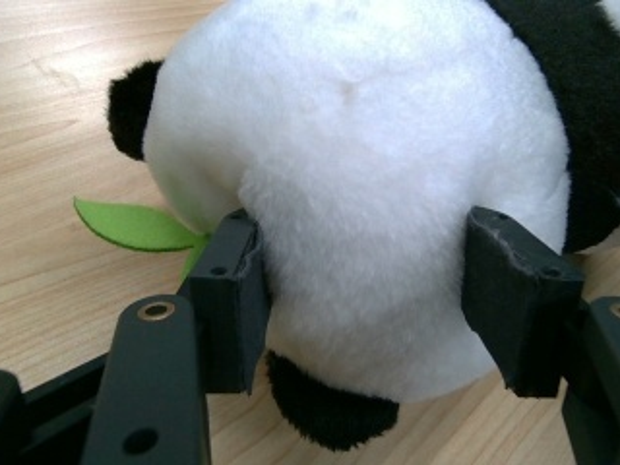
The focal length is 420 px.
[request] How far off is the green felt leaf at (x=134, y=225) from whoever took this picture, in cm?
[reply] 17.4
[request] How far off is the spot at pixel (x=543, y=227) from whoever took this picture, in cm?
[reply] 10.0
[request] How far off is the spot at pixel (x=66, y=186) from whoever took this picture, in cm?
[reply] 18.0
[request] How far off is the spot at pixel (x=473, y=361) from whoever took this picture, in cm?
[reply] 9.9
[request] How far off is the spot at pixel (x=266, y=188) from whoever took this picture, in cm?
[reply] 8.9
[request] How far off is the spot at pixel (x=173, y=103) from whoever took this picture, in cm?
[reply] 10.0
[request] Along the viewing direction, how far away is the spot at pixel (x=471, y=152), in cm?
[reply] 8.9
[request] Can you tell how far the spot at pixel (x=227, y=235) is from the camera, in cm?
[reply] 8.6
